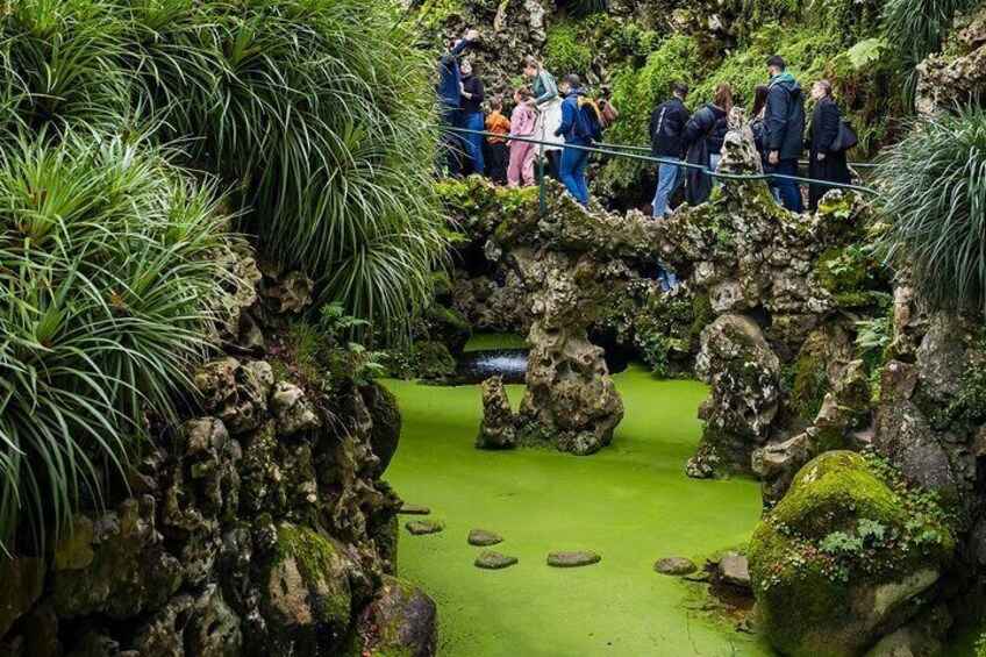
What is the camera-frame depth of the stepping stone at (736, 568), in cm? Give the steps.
Edges: (737, 552), (737, 586)
Real size parallel to the image plane: about 22.1 cm
Size in pixels = 586 - 552 = 34 px
Focal length: about 1220 px
Distance = focal length * real size / size in pixels = 1220 * 22.1 / 34 = 793.0 cm
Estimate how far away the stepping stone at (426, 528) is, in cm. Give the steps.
Edges: (405, 527), (442, 527)
Real size parallel to the image plane: about 27.2 cm
Size in pixels = 442 - 405 = 37 px
Distance = focal length * real size / size in pixels = 1220 * 27.2 / 37 = 896.9 cm
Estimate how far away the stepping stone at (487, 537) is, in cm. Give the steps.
Edges: (467, 536), (503, 540)
Real size parallel to the image plane: about 25.8 cm
Size in pixels = sqrt((503 - 467)^2 + (540 - 536)^2) = 36 px
Distance = focal length * real size / size in pixels = 1220 * 25.8 / 36 = 874.3 cm
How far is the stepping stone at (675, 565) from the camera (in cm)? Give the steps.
Edges: (653, 566), (697, 566)
Real size parallel to the image plane: about 29.9 cm
Size in pixels = 697 - 653 = 44 px
Distance = focal length * real size / size in pixels = 1220 * 29.9 / 44 = 829.0 cm
